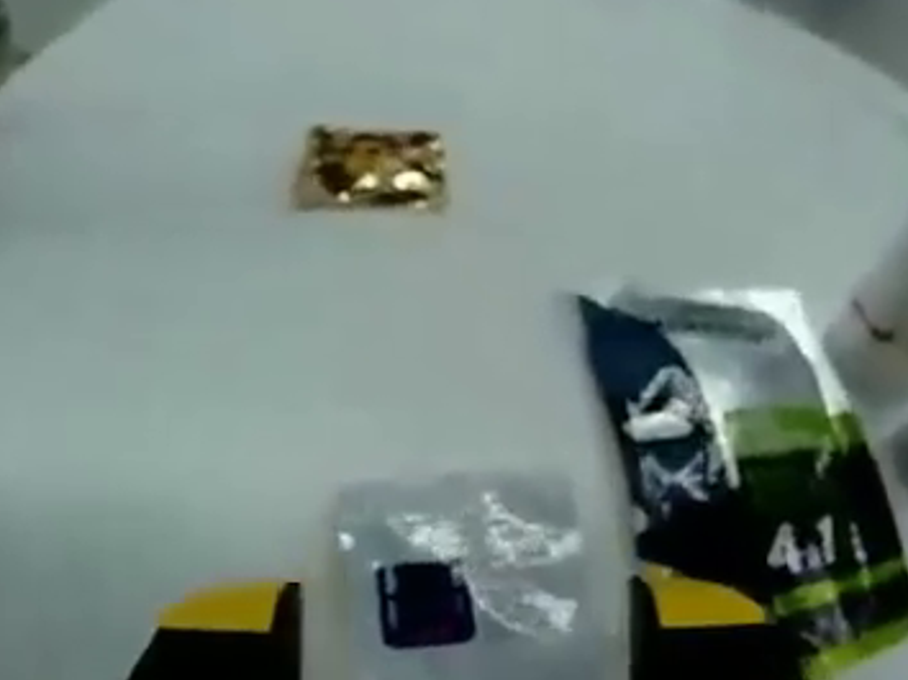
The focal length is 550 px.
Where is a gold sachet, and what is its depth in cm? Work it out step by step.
Location: (375, 168)
Opposite edges: (301, 166), (445, 166)
Apparent size = 445 - 301 = 144 px
Physical size ~ 6.4 cm
Distance from the camera = focal length * physical size / apparent size = 550 * 6.4 / 144 = 24.4 cm
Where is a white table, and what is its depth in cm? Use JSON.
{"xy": [139, 337], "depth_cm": 15.9}
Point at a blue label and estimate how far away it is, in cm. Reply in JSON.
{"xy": [455, 588], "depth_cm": 12.8}
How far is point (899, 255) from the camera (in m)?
0.151
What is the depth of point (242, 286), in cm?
17.8
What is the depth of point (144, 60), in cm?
28.5
